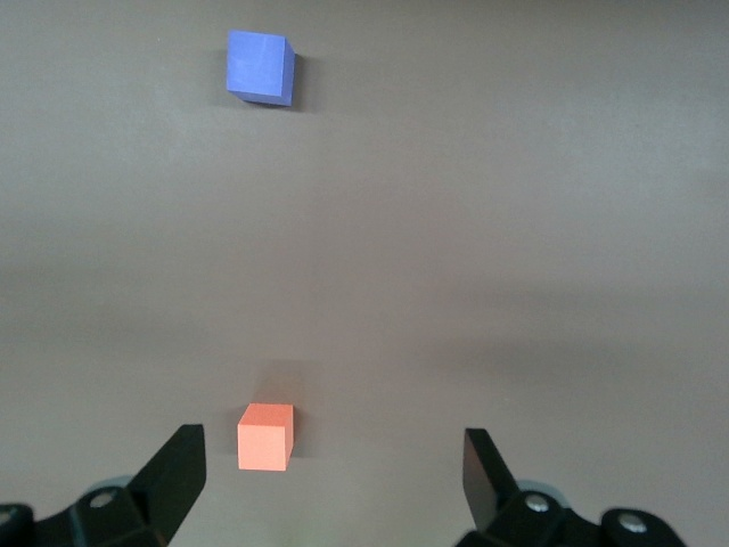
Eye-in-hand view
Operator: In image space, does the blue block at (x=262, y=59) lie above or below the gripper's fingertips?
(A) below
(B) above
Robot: (B)
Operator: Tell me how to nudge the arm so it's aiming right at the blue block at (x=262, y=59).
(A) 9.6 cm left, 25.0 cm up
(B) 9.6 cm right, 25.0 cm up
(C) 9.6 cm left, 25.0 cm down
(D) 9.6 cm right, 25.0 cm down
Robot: (A)
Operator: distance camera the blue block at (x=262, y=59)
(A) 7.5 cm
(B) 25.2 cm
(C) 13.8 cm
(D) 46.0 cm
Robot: (D)
